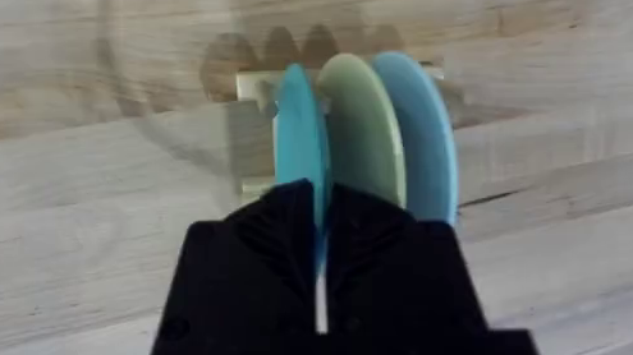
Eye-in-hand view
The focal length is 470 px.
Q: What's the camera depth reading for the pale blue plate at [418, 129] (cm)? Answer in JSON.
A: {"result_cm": 21.3}
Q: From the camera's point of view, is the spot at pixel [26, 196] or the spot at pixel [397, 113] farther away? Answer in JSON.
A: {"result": "spot at pixel [26, 196]"}
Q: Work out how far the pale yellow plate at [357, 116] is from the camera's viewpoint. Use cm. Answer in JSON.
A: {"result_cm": 21.7}
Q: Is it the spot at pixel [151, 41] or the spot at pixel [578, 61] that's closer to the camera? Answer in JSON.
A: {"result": "spot at pixel [151, 41]"}
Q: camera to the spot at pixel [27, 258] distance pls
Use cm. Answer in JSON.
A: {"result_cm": 29.0}
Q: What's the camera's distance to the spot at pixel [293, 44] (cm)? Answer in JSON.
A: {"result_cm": 27.6}
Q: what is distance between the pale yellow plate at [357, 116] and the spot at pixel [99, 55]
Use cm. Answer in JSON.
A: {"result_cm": 15.1}
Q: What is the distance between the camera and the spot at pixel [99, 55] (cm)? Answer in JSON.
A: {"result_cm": 25.7}
